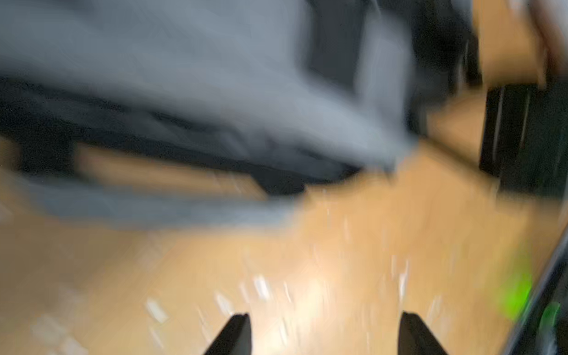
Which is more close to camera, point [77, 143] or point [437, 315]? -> Point [77, 143].
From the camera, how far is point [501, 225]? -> About 31.6 centimetres.
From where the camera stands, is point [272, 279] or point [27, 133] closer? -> Point [27, 133].
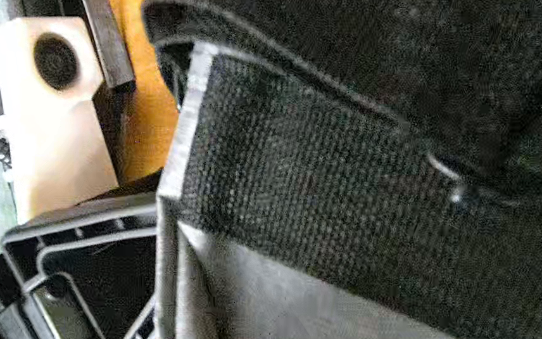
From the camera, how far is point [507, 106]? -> About 6.8 centimetres.
